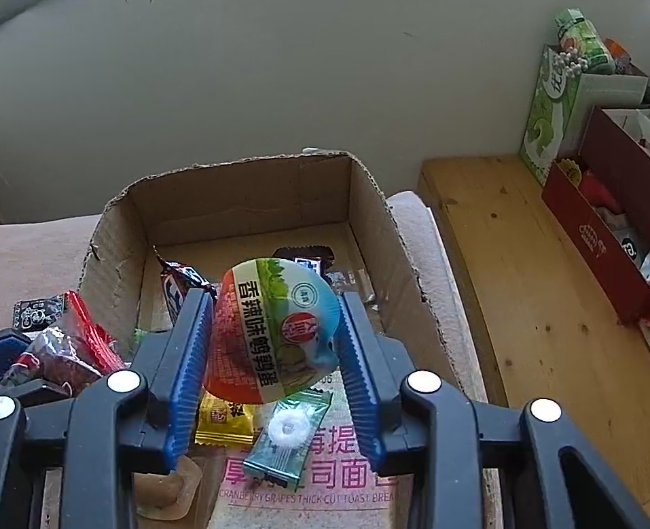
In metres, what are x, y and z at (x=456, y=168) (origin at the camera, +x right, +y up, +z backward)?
(0.256, 0.175, -0.762)

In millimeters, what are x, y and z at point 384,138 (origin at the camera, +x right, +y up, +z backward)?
(113, 226, -736)

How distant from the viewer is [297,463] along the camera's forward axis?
0.16 metres

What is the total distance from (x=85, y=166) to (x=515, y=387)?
32.25 inches

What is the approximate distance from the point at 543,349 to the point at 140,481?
51.5 centimetres

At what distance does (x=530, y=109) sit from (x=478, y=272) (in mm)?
363

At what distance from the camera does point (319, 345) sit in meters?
0.11

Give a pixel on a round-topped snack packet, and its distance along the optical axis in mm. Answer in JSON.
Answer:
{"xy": [276, 331], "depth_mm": 107}

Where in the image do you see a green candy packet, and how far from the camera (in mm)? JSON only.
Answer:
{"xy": [289, 436], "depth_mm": 169}

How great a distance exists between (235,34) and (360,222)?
17.79 inches

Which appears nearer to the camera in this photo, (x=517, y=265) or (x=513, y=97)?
(x=517, y=265)

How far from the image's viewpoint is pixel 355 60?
616 millimetres

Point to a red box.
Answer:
[638,215]

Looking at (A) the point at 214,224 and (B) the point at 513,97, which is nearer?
(A) the point at 214,224

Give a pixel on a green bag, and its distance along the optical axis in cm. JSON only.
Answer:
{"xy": [557, 93], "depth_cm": 60.4}

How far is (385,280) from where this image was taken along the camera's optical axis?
24.8 cm

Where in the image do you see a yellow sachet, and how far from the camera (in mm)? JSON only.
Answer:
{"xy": [223, 419], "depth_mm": 174}

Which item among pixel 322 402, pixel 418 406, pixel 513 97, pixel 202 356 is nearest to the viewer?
pixel 418 406

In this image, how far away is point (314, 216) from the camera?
1.007 feet

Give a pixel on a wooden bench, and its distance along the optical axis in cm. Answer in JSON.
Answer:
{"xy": [537, 311], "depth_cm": 55.4}

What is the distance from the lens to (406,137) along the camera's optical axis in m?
0.74

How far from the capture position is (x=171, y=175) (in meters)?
0.26

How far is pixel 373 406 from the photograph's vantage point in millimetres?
80
